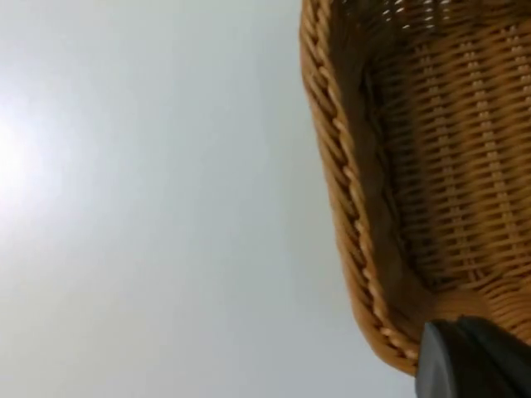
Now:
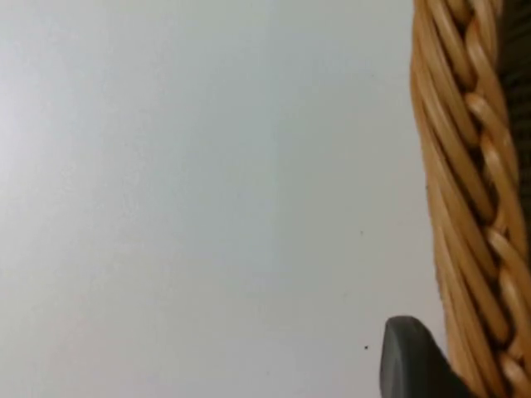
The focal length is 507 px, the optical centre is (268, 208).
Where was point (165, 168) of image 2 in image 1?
[215, 130]
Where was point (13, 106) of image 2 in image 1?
[135, 108]
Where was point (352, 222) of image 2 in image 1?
[314, 146]
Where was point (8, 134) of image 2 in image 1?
[134, 122]
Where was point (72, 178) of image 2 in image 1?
[169, 141]
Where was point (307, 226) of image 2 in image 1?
[291, 151]
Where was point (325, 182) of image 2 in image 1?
[299, 127]
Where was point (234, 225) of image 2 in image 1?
[253, 155]
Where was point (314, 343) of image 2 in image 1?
[300, 210]
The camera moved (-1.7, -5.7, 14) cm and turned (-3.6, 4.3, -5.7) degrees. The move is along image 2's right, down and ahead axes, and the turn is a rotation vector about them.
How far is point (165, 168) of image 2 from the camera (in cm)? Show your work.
Same point in image 1: (215, 130)
Lens distortion: small
With the camera's turn undone = (215, 130) rotated by (3.6, -4.3, 5.7) degrees = (185, 89)
Shift in y = 89 - 168 = -79 px
Pixels from centre = 89 - 208 = -119 px
Depth = (focal length · move down - pixels from centre · move ahead) / shift = (507 · (-5.7) - (-119) · 14) / (-79) = (-2889.9 - (-1666)) / (-79) = -1223.9 / (-79) = 15.5 cm
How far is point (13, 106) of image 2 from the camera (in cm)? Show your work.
Same point in image 1: (135, 108)
Lens distortion: small
With the camera's turn undone = (135, 108) rotated by (3.6, -4.3, 5.7) degrees = (104, 57)
Shift in x = 104 - 13 = 91 px
Pixels from centre = 104 - 268 = -164 px
Depth = (focal length · move right - pixels from centre · move ahead) / shift = (507 · (-1.7) - (-164) · 14) / 91 = (-861.9 - (-2296)) / 91 = 1434.1 / 91 = 15.8 cm
